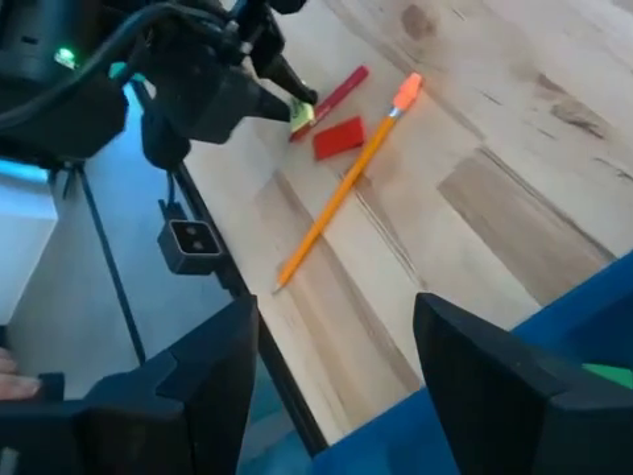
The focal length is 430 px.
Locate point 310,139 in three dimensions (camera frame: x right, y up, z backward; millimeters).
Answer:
(-5, 81, -353)

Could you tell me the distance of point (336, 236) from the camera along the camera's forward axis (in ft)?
1.075

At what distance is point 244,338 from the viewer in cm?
8.6

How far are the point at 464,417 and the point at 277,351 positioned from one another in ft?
0.940

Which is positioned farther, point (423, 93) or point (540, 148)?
point (423, 93)

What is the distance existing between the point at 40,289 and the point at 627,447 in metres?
3.448

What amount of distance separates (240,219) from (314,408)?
0.586 ft

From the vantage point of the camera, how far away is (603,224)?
0.225 meters

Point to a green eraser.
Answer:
(620, 375)

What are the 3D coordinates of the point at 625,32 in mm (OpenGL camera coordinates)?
(160, 106, -225)

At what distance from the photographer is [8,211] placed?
8.366 ft

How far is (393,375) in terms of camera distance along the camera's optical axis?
0.949 ft

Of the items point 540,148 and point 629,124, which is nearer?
point 629,124

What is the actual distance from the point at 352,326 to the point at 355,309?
0.013 m

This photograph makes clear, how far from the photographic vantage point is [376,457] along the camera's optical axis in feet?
0.941

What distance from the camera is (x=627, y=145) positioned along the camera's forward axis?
221 mm

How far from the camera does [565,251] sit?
23.4cm

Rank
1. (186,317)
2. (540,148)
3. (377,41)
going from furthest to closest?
(186,317), (377,41), (540,148)
